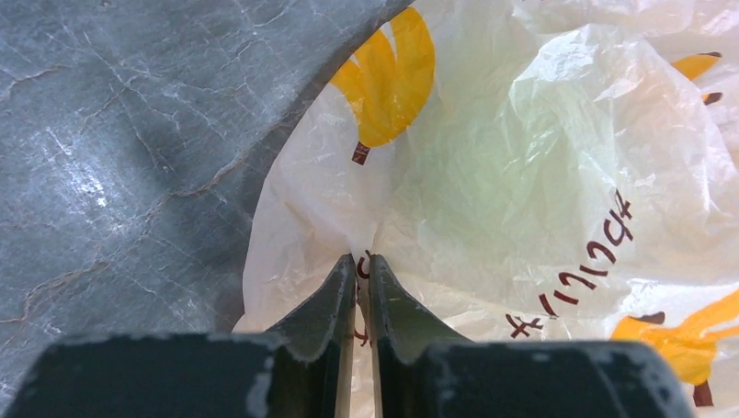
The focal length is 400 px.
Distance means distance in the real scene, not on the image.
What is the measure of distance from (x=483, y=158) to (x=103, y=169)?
0.471 ft

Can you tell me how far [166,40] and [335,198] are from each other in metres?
0.08

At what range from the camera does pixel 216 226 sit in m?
0.15

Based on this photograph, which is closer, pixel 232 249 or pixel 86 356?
pixel 86 356

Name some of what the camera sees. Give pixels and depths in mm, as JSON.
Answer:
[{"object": "plastic bag", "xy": [523, 176], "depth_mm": 174}]

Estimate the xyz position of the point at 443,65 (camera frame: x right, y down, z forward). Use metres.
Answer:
(0.030, -0.059, 0.164)

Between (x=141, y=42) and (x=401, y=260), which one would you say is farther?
(x=401, y=260)

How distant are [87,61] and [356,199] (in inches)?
3.83

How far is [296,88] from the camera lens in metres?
0.15

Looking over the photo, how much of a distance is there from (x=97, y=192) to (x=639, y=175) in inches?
8.90

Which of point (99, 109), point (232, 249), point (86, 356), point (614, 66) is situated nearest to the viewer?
point (86, 356)

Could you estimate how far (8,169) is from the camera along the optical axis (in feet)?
0.39

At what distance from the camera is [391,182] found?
0.540 ft

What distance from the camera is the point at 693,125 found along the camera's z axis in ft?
0.61

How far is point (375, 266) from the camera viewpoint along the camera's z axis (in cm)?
12.8

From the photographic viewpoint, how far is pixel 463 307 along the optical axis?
0.17 metres

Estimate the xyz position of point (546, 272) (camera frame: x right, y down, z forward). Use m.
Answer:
(0.079, 0.028, 0.177)

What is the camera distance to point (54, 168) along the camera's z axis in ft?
0.41
